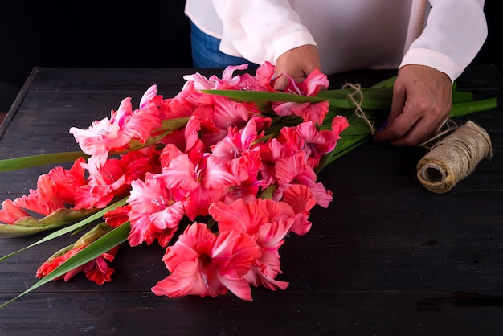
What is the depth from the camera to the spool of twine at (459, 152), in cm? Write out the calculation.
Edges: (420, 184), (486, 132)
True span parallel to the image plane ~ 14.8 cm
Span in pixels = sqrt((486 - 420)**2 + (184 - 132)**2) = 84 px
Focal length ~ 510 px
Distance = focal length * true span / span in pixels = 510 * 14.8 / 84 = 89.9 cm
